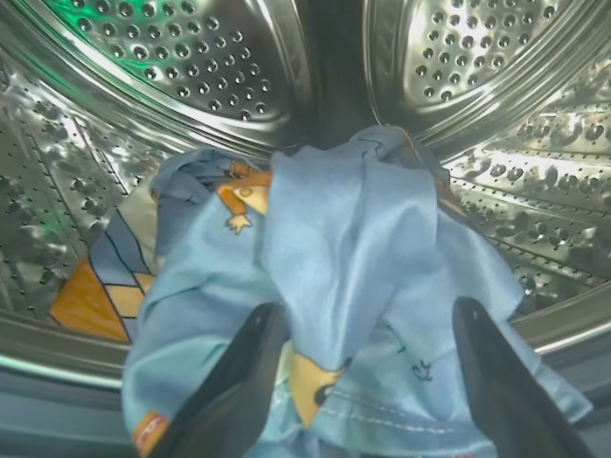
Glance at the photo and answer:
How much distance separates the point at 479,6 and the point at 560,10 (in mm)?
60

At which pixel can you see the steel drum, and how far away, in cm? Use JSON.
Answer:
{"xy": [608, 62], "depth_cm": 27.2}

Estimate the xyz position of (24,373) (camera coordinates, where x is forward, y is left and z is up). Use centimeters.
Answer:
(14.3, 8.4, -4.4)

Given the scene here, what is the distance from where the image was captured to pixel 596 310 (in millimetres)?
138

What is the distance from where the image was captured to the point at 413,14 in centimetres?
30.9

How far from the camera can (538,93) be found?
1.036ft

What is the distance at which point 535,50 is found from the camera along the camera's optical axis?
1.013 ft

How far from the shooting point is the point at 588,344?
0.434ft

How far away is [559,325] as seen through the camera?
14.4cm

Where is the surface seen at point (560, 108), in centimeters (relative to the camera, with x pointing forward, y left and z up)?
(29.9, -19.3, 9.2)

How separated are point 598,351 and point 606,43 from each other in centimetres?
25.8

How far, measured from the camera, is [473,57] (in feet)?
1.065

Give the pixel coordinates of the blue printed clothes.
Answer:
[347, 227]

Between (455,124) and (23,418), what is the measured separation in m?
0.337

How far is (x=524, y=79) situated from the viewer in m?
0.320
